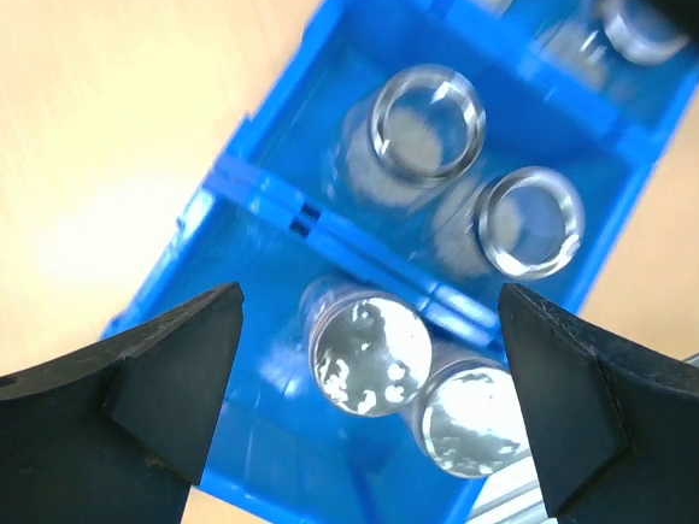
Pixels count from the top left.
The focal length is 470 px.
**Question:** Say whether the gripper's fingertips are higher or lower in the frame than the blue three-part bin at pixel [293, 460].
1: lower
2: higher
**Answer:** 2

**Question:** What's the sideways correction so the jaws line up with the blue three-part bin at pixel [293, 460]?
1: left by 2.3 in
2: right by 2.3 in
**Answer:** 1

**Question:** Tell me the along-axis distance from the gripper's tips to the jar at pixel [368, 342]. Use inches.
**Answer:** 0.7 in

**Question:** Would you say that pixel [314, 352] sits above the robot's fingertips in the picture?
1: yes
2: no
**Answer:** 2

